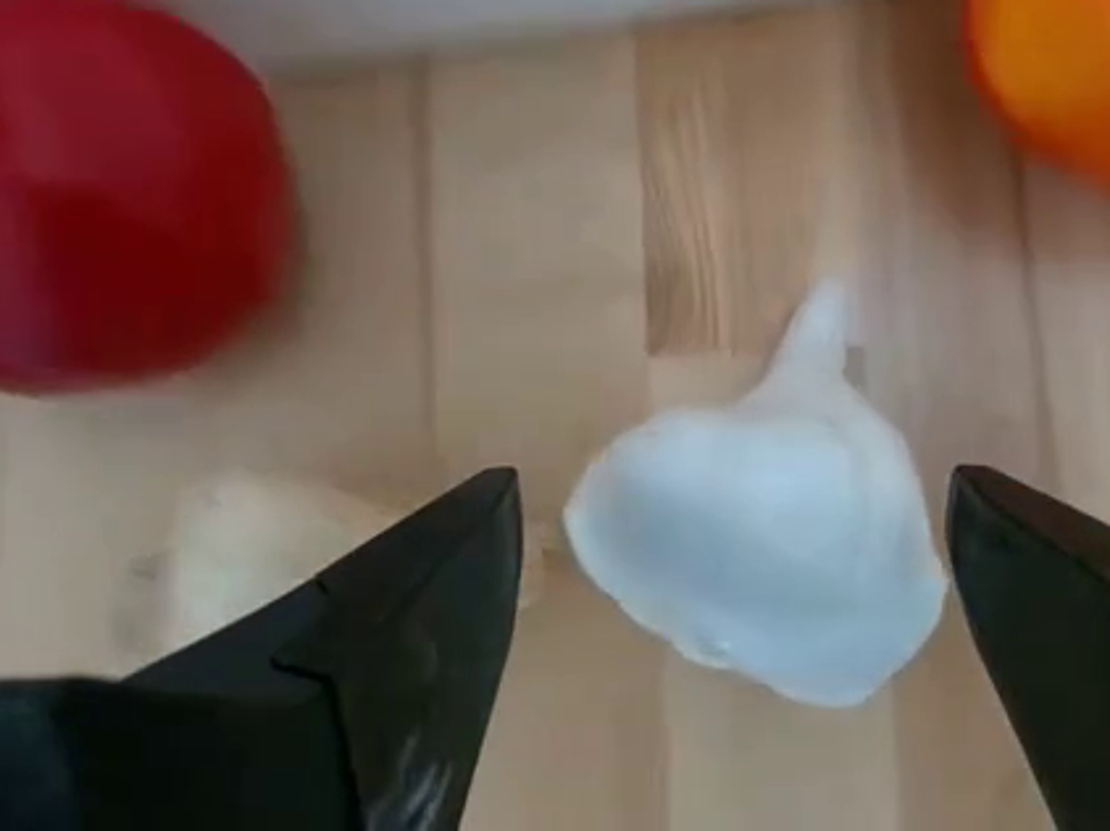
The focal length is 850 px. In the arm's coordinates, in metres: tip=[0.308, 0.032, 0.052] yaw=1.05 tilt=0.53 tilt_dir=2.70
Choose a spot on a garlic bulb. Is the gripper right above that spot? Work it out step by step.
Garlic bulb: pixel (748, 532)
Spot straight below the gripper: (733, 506)
Offset right in the picture ≈ 0.002 m
Offset up in the picture ≈ -0.004 m
Picture right, in the arm's axes = (cos(yaw), sin(yaw)) = (cos(1.05), sin(1.05)) = (0.498, 0.867)
Picture up, in the arm's axes = (-sin(yaw), cos(yaw)) = (-0.867, 0.498)
Move = offset right × picture right + offset up × picture up = 0.002 × (0.498, 0.867) + (-0.004) × (-0.867, 0.498) = (0.004, 0.000) m
Target = tip + move = (0.308, 0.032) + (0.004, 0.000) = (0.312, 0.032) m
Length of the move = √(0.004² + 0.000²) = 0.004 m
Lined up (within 0.02 m)? 0.004 < 0.02, so yes
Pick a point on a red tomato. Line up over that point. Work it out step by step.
Red tomato: pixel (77, 209)
Spot straight below the gripper: (733, 506)
Offset right in the picture ≈ -0.091 m
Offset up in the picture ≈ 0.041 m
Picture right, in the arm's axes = (cos(yaw), sin(yaw)) = (cos(1.05), sin(1.05)) = (0.498, 0.867)
Picture up, in the arm's axes = (-sin(yaw), cos(yaw)) = (-0.867, 0.498)
Move = offset right × picture right + offset up × picture up = -0.091 × (0.498, 0.867) + 0.041 × (-0.867, 0.498) = (-0.081, -0.058) m
Target = tip + move = (0.308, 0.032) + (-0.081, -0.058) = (0.227, -0.026) m
Length of the move = √((-0.081)² + (-0.058)²) = 0.100 m
Already lined up (within 0.02 m)? 0.100 ≥ 0.02, so no
